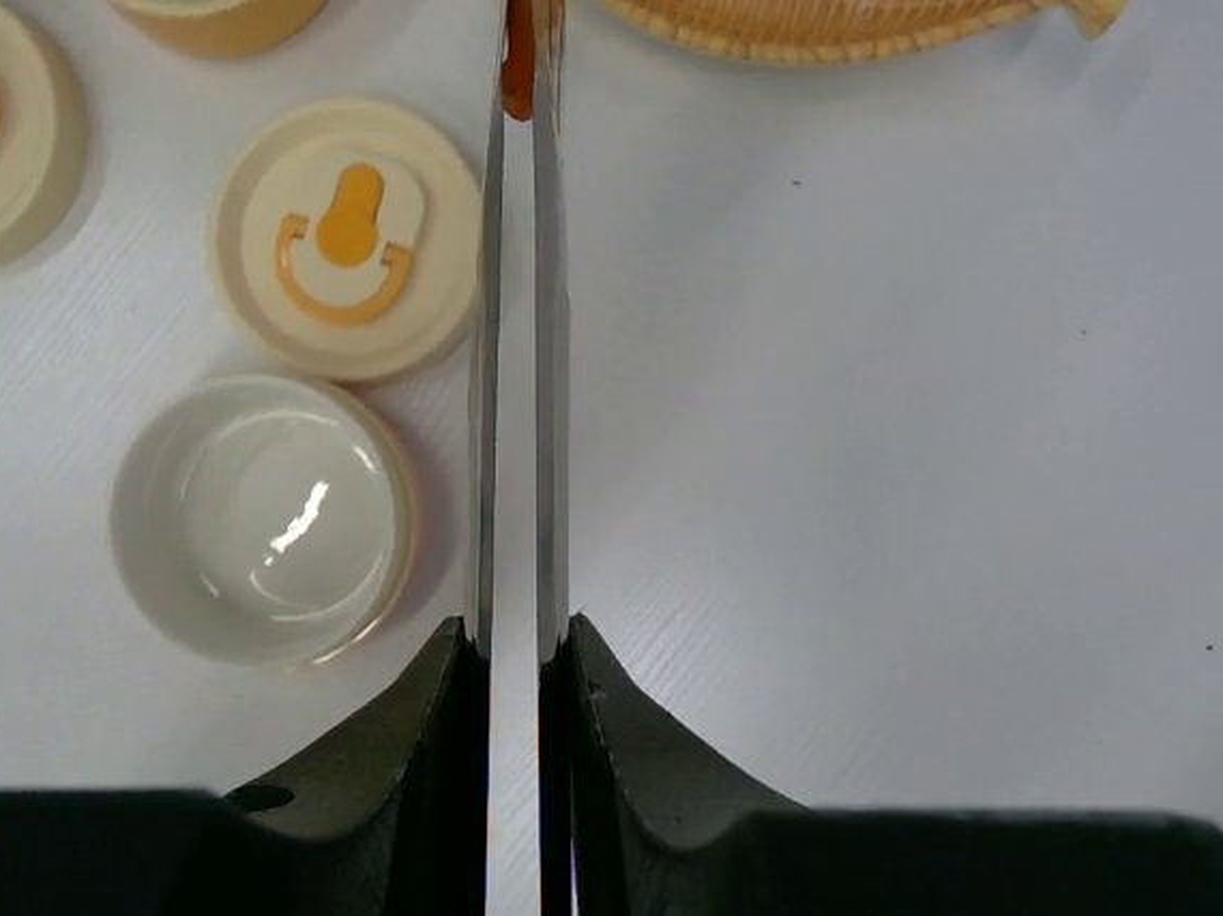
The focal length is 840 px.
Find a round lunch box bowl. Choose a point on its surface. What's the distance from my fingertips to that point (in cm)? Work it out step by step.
Where the fingertips would meet: at (515, 636), depth ≈ 14.9 cm
Round lunch box bowl: at (262, 530), depth ≈ 34.7 cm
Ahead = object depth - fingertip depth = 34.7 - 14.9 = 19.8 cm
Right of the fingertips ≈ -10.9 cm
Down from the fingertips ≈ -1.6 cm
Straight-line distance = sqrt(ahead^2 + right^2 + down^2) = sqrt(19.8^2 + (-10.9)^2 + (-1.6)^2) = 22.7 cm
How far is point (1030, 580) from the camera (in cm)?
35.3
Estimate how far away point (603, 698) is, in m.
0.105
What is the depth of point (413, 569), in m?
0.358
